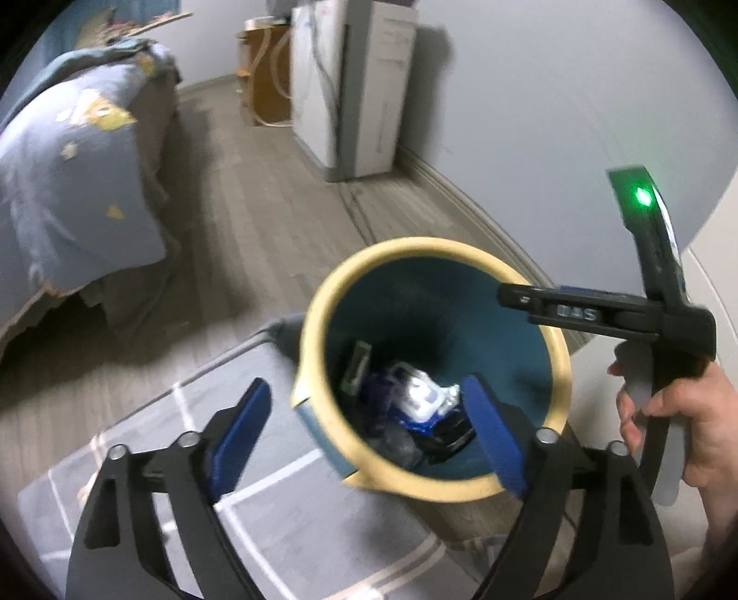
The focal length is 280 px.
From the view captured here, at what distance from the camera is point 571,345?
0.541 meters

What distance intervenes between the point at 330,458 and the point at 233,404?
0.319 feet

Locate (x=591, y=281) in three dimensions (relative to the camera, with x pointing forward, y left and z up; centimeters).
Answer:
(46.3, -46.7, 4.9)

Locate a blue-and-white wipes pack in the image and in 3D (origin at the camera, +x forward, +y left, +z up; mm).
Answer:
[417, 393], at (409, -72, -132)

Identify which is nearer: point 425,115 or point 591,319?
point 591,319

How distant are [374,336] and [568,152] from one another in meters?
0.515

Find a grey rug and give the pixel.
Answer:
(260, 446)

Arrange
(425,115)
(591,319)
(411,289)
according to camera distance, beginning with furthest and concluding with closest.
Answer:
(425,115) > (411,289) > (591,319)

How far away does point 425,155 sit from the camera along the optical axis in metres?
0.784

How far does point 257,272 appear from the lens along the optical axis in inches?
23.14

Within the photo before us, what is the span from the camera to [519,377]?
299 mm

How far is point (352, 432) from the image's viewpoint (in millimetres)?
186

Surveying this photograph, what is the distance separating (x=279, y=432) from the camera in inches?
8.16

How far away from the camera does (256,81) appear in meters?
0.870

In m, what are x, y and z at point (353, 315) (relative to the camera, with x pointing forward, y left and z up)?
(0.311, 0.018, -0.012)

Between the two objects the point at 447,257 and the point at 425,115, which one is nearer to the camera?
the point at 447,257

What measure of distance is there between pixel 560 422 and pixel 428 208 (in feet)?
2.289

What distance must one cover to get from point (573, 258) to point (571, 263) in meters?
0.012

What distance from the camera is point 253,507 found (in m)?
0.170
